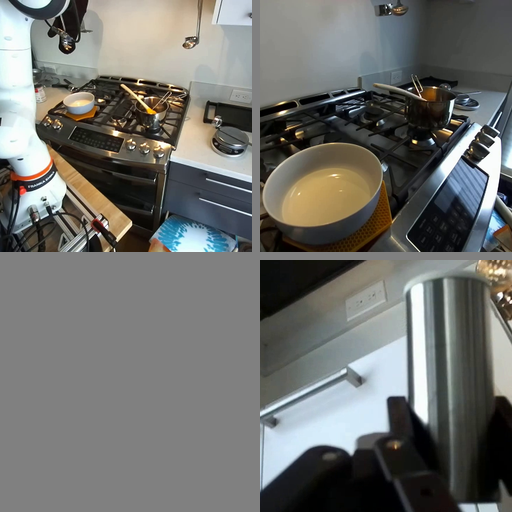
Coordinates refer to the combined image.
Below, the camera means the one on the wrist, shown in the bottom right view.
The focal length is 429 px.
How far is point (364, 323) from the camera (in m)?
1.13
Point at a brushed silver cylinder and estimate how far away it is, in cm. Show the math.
Location: (449, 340)
Edge pixels: (407, 389), (494, 385)
Size in pixels = sqrt((494 - 407)**2 + (389 - 385)**2) = 87 px
Real size ~ 3.0 cm
Depth = focal length * real size / size in pixels = 429 * 3.0 / 87 = 14.8 cm
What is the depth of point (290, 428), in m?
0.63
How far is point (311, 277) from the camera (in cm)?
110.2
